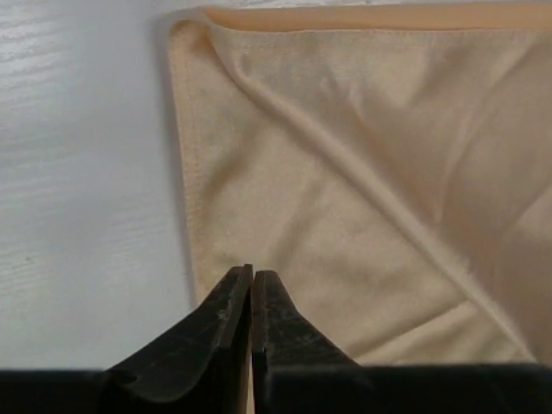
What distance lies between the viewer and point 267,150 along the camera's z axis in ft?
0.800

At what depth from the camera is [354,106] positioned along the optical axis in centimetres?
25.0

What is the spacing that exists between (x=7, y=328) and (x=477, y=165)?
0.809 ft

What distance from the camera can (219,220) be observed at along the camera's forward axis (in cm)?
24.7

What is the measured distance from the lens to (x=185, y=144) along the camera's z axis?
0.231 m

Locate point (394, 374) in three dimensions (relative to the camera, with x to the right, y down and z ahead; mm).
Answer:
(8, 11, 34)

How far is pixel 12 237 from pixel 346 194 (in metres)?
0.154

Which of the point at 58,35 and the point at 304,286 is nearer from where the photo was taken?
the point at 58,35

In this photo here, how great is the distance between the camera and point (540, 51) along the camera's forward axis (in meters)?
0.274

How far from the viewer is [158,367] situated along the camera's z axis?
0.078 m

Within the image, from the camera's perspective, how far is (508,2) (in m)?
0.260

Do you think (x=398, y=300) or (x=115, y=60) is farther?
(x=398, y=300)

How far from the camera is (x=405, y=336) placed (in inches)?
11.89

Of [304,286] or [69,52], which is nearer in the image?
[69,52]

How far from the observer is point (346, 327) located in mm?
287

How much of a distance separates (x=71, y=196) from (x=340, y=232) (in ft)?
0.427

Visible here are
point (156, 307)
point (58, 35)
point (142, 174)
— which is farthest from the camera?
point (156, 307)

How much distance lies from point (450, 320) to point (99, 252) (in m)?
0.204

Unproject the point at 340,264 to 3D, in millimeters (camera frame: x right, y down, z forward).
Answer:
(34, 30, 274)

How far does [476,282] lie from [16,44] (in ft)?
0.861

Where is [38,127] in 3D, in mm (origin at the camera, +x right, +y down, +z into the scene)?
(-96, -32, 211)

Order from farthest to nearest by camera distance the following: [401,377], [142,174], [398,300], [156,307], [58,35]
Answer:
1. [398,300]
2. [156,307]
3. [142,174]
4. [58,35]
5. [401,377]

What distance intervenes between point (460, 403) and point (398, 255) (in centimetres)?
25.8
